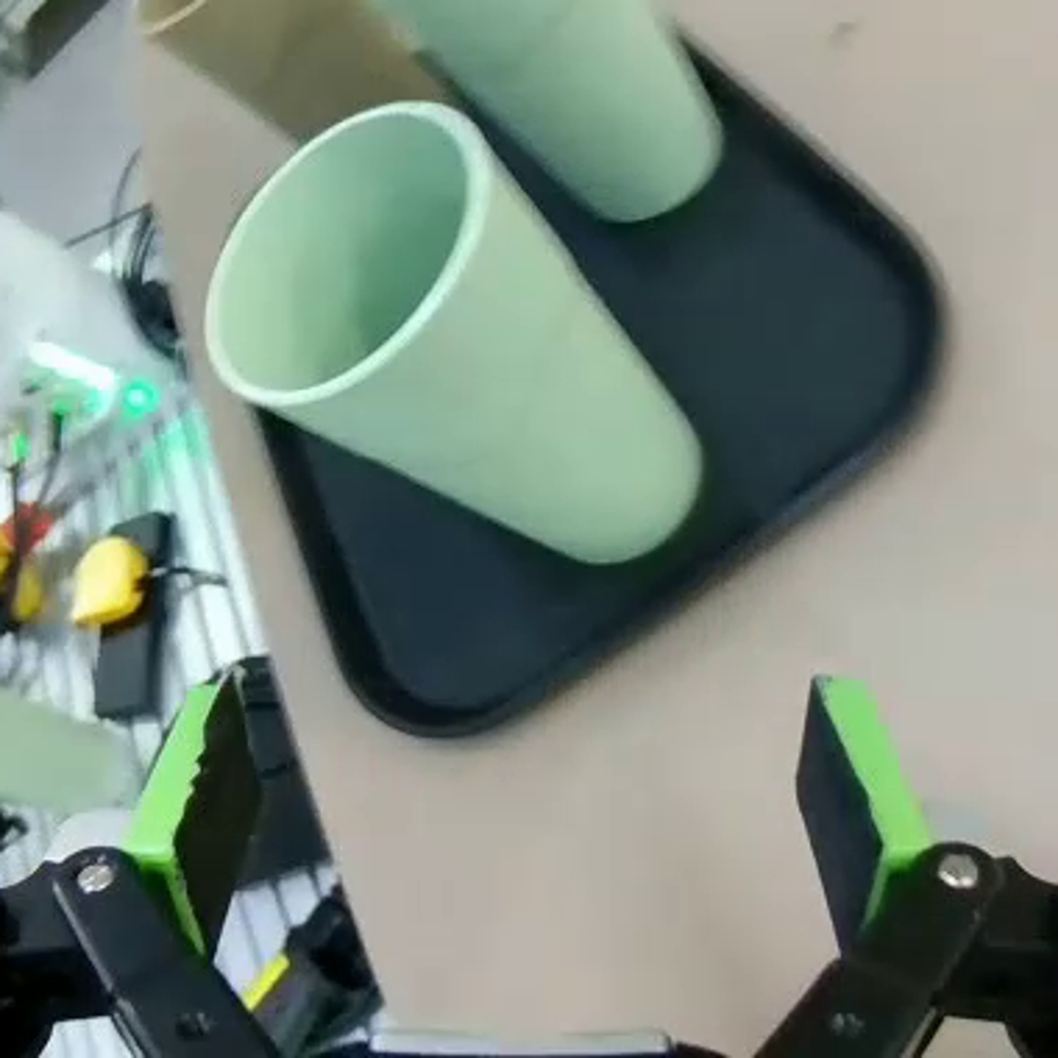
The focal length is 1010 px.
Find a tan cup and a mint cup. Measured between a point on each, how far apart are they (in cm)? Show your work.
Tan cup: pixel (240, 1), depth ~ 35.7 cm
Mint cup: pixel (371, 299), depth ~ 29.7 cm
Gap in the image plane ~ 14.1 cm
Depth gap = 35.7 - 29.7 = 6.0 cm
Distance = sqrt(gap in the image plane**2 + depth gap**2) = sqrt(14.1**2 + 6.0**2) = 15.3 cm
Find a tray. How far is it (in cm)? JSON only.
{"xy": [780, 304], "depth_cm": 35.0}
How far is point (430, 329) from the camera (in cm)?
21.6
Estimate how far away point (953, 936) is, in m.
0.079
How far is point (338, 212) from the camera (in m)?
0.276
